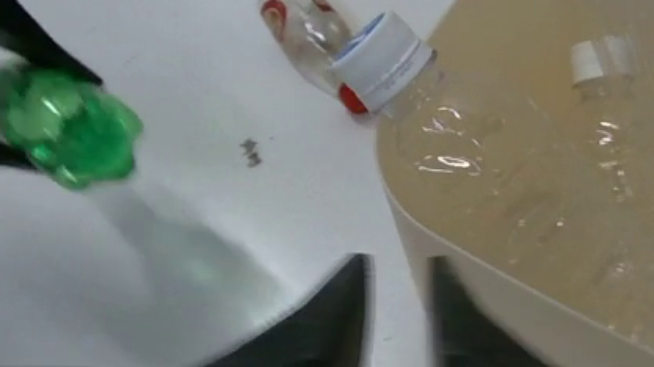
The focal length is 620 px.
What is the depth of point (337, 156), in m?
0.535
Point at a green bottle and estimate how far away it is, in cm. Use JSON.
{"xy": [74, 130], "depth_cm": 37.3}
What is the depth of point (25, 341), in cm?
46.8
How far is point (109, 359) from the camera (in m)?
0.459
